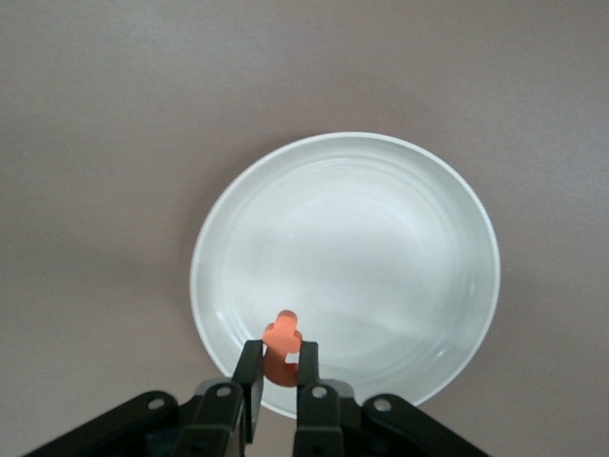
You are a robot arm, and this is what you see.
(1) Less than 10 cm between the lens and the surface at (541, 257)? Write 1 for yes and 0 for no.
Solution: 0
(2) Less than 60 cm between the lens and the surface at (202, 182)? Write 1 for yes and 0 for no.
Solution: 1
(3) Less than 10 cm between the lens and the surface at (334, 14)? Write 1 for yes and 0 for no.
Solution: 0
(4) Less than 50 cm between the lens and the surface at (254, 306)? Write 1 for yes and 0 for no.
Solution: 1
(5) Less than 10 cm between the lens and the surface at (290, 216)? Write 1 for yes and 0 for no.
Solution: 0
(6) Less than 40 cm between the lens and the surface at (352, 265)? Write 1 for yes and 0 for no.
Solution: 1
